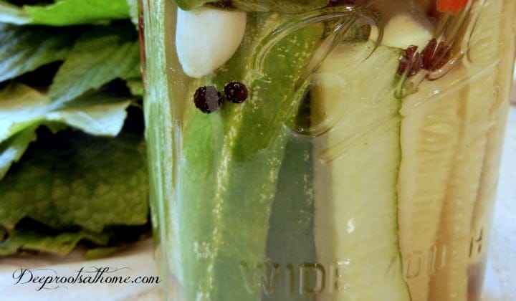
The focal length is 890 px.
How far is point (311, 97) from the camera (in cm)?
21.1
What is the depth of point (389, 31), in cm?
20.9
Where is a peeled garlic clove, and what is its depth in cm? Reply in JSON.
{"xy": [207, 38], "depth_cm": 20.9}
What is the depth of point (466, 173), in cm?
23.1
